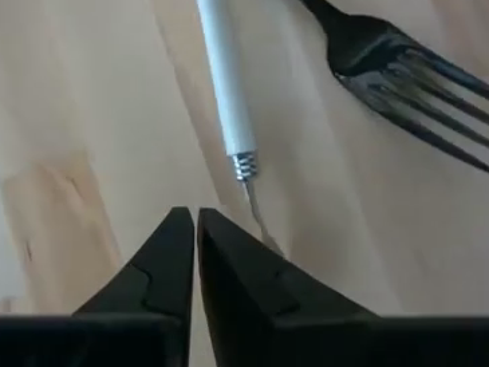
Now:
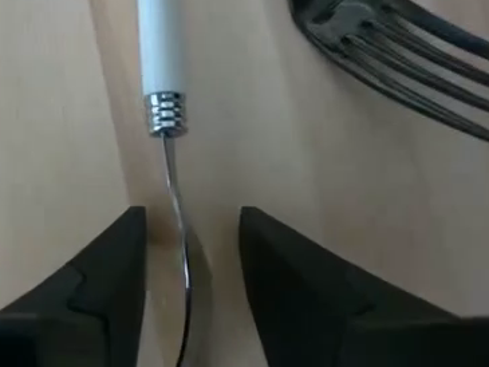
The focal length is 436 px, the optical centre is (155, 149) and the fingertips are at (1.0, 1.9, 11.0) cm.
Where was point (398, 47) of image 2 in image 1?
[416, 88]
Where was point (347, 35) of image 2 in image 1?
[376, 83]
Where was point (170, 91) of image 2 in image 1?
[245, 152]
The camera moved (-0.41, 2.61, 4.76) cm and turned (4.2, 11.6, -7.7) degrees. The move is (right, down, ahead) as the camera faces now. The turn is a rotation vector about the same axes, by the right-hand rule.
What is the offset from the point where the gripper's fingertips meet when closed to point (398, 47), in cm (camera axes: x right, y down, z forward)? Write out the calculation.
Same point in image 1: (416, 88)
Lens distortion: small
Corrected for the turn = (416, 88) rotated by (-4.2, -11.6, 7.7) degrees = (310, 151)
Disparity in y = 151 - 47 = 104 px
Pixels from centre = 151 - 149 = 2 px
Depth = (focal length × move down - pixels from centre × move ahead) / disparity = (436 × 2.61 - 2 × 4.76) / 104 = (1137.96 - 9.52) / 104 = 1128.44 / 104 = 10.9 cm
Right of the camera = (x - centre x) × depth / focal length = (398 - 155) × 10.9 / 436 = 6.1 cm
Down from the camera = (y - centre y) × depth / focal length = (47 - 149) × 10.9 / 436 = -2.5 cm
From the fingertips = (right, down, depth) - fingertips = (6.1, -2.5, 10.9) - (1.0, 1.9, 11.0) = (5.1, -4.4, -0.1) cm
Between the fingers? no
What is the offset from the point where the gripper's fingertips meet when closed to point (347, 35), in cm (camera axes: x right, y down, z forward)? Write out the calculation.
Same point in image 1: (376, 83)
Lens distortion: small
Corrected for the turn = (376, 83) rotated by (-4.2, -11.6, 7.7) degrees = (277, 141)
Disparity in y = 141 - 35 = 106 px
Pixels from centre = 141 - 149 = -8 px
Depth = (focal length × move down - pixels from centre × move ahead) / disparity = (436 × 2.61 - (-8) × 4.76) / 106 = (1137.96 - (-38.08)) / 106 = 1176.04 / 106 = 11.1 cm
Right of the camera = (x - centre x) × depth / focal length = (347 - 155) × 11.1 / 436 = 4.9 cm
Down from the camera = (y - centre y) × depth / focal length = (35 - 149) × 11.1 / 436 = -2.9 cm
From the fingertips = (right, down, depth) - fingertips = (4.9, -2.9, 11.1) - (1.0, 1.9, 11.0) = (3.9, -4.8, 0.1) cm
Between the fingers? no
